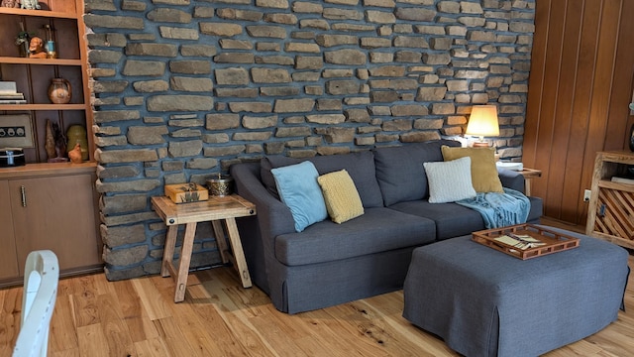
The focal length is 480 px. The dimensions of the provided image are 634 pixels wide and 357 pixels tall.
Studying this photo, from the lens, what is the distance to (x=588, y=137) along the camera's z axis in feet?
14.2

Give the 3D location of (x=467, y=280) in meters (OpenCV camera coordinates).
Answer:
(0.70, 0.48, 2.26)

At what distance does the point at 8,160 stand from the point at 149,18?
1299 millimetres

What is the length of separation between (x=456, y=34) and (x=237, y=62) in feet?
6.89

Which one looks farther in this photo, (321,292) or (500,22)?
(500,22)

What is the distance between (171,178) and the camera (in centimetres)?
330

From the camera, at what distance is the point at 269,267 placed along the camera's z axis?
2.88 m

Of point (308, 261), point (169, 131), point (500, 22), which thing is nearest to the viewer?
point (308, 261)

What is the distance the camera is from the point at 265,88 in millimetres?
3506

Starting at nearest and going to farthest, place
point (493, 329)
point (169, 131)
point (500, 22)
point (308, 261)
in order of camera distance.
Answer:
1. point (493, 329)
2. point (308, 261)
3. point (169, 131)
4. point (500, 22)

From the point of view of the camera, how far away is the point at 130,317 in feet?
8.96

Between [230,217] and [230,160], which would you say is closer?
[230,217]

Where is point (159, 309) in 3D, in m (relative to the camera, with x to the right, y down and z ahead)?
(-0.92, 0.77, 2.83)

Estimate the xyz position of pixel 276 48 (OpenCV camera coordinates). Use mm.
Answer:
(-292, -947, 3506)

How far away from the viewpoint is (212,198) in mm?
3191

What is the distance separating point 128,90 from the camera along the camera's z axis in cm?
310

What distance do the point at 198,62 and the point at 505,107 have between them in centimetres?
308

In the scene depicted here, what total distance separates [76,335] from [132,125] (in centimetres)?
132

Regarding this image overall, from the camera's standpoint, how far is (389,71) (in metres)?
4.05

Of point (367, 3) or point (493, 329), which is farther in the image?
point (367, 3)

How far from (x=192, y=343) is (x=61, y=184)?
57.9 inches

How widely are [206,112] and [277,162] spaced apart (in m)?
0.61

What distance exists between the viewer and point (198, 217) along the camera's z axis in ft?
9.18
